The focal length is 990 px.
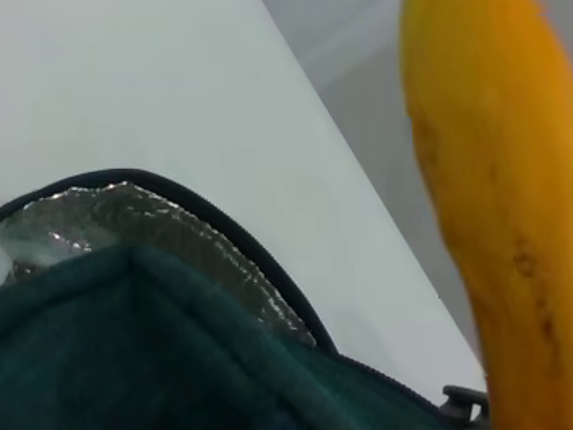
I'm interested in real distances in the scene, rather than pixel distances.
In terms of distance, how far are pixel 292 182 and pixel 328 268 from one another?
7.1 centimetres

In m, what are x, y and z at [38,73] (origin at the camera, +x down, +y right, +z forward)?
(-0.076, -0.133, 0.519)

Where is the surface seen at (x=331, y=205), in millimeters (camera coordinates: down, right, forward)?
(-8, 35, 777)

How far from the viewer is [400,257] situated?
2.768 feet

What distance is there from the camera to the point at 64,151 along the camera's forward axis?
50.3cm

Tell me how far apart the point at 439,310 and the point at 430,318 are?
0.100ft

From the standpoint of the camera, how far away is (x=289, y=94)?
824 millimetres

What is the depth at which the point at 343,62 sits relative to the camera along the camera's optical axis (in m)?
1.37

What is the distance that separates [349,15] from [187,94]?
0.59 m

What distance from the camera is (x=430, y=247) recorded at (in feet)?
4.69

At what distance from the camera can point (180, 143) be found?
0.62 metres

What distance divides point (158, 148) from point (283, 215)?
0.13 meters

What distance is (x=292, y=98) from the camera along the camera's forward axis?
826mm

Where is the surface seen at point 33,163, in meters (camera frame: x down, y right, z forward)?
(-0.025, -0.124, 0.475)

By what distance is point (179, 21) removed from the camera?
2.329 ft

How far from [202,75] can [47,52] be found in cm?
17.6

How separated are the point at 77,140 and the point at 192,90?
165 millimetres

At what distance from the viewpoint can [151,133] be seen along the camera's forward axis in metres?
0.59
